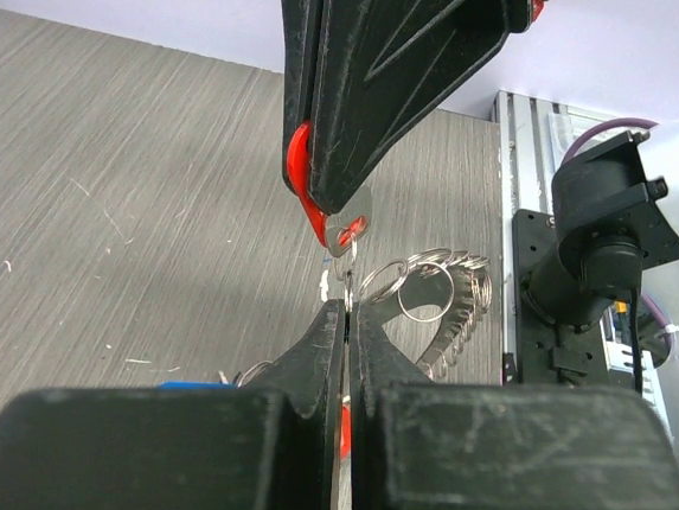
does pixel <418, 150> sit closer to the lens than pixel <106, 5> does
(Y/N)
Y
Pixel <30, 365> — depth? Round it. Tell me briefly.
Looks like 0.32 m.
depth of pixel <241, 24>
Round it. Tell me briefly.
About 0.57 m.
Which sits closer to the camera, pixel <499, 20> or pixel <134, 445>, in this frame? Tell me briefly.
pixel <134, 445>
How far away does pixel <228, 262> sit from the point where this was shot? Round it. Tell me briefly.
Approximately 0.39 m.
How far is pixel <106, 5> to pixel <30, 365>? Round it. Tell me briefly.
About 0.48 m.
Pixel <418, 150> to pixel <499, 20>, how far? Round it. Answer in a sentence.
They're about 0.37 m apart.
